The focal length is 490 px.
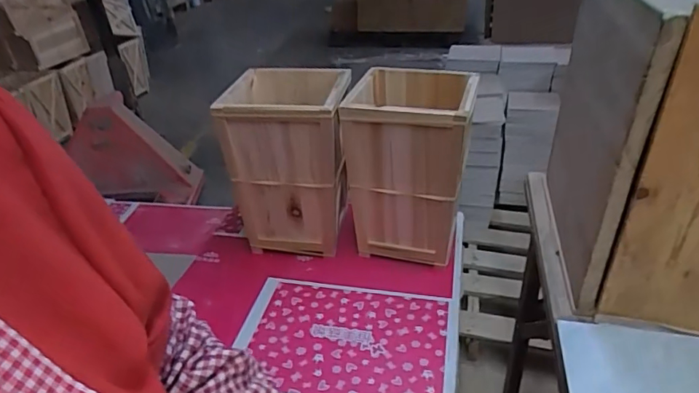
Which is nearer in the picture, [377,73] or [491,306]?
[377,73]

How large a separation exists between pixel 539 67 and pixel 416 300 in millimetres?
1214

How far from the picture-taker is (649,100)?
46.4 cm

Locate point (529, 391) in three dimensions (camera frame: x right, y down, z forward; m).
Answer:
(0.490, 0.530, 1.338)

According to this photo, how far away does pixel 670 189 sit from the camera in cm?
49.1

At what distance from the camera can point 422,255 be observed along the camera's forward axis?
109.6cm

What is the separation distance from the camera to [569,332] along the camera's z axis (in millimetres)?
582

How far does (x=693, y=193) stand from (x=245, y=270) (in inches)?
35.09

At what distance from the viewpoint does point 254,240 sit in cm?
116.3

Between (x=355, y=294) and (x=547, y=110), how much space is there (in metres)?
1.114

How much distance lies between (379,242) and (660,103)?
71.2cm

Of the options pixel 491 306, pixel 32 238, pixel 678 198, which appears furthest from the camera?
pixel 491 306

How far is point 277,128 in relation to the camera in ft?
3.160

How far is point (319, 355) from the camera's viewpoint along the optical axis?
91.2 centimetres

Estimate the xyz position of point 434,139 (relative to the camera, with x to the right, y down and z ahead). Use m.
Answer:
(0.160, -0.107, 0.925)

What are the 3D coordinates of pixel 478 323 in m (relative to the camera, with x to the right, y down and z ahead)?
(0.364, 0.357, 1.384)

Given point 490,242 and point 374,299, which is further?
point 490,242

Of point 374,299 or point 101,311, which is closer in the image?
point 101,311

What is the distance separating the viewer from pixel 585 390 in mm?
519

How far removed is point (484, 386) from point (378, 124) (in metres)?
0.806

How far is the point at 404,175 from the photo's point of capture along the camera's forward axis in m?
0.999

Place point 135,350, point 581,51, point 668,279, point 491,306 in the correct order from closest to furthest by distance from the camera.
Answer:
point 135,350
point 668,279
point 581,51
point 491,306

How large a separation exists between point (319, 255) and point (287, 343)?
0.256 meters
